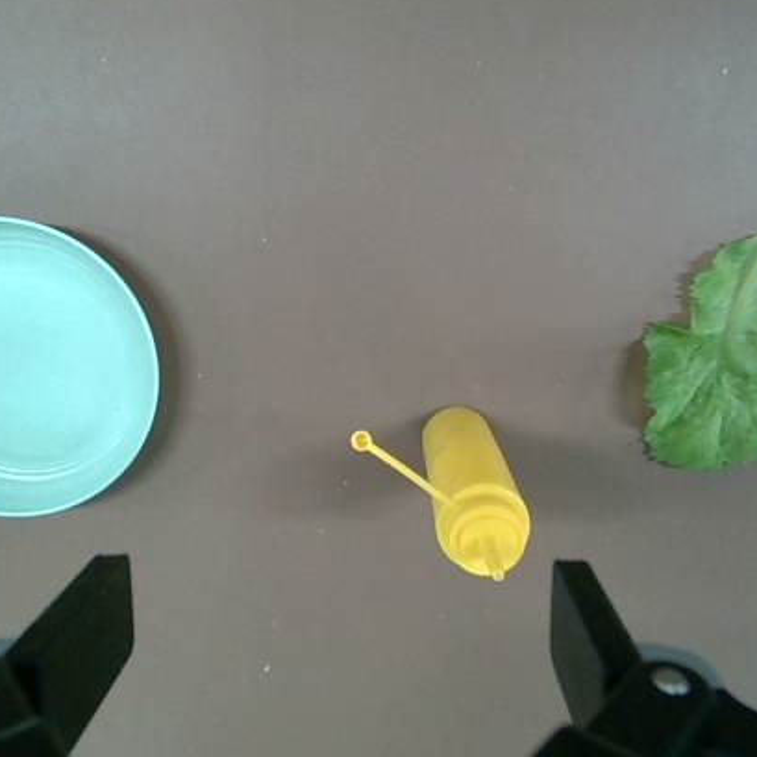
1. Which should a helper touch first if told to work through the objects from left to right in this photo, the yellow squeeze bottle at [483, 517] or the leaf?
the yellow squeeze bottle
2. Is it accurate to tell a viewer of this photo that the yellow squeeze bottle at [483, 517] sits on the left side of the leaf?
yes
